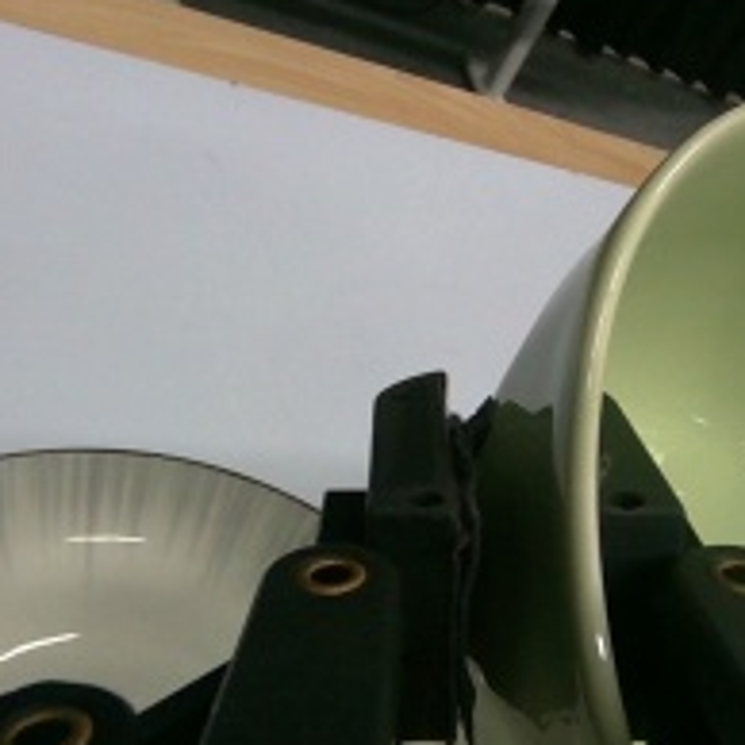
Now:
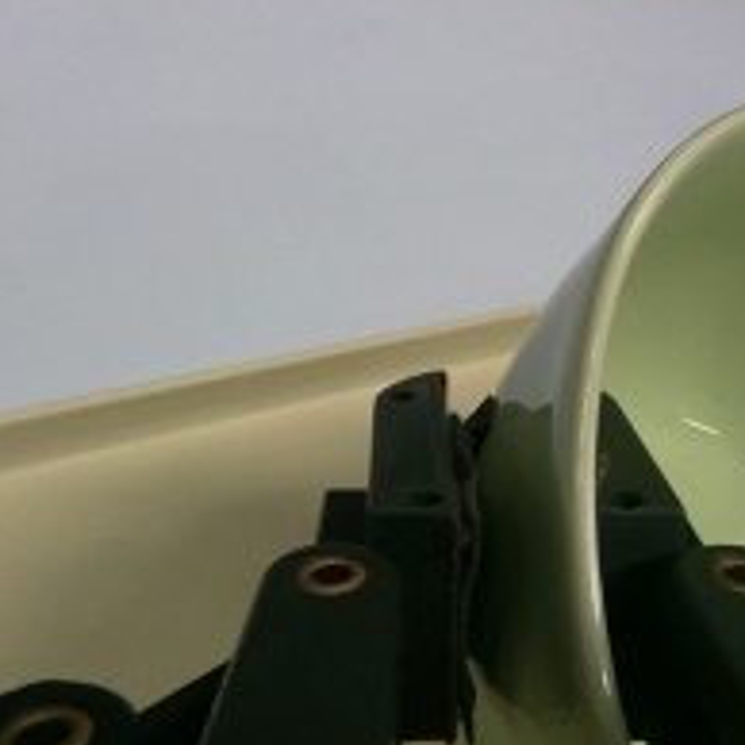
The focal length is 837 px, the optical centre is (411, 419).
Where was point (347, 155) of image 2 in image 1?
hidden
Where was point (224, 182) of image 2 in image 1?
hidden
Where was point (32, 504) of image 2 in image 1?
hidden
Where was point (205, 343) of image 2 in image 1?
hidden
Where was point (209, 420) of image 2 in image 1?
hidden
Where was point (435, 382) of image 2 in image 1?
on the gripper
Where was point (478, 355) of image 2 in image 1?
out of view
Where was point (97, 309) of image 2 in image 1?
hidden
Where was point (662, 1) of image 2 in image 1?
out of view
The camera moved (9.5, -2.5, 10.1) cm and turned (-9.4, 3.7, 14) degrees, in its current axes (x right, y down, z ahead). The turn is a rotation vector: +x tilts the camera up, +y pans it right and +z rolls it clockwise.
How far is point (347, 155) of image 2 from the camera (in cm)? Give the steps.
Same point in image 1: hidden, so can't triangulate
Depth ~ 28.6 cm
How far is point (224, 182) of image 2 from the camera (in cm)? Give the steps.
Same point in image 1: hidden, so can't triangulate
Depth ~ 25.8 cm
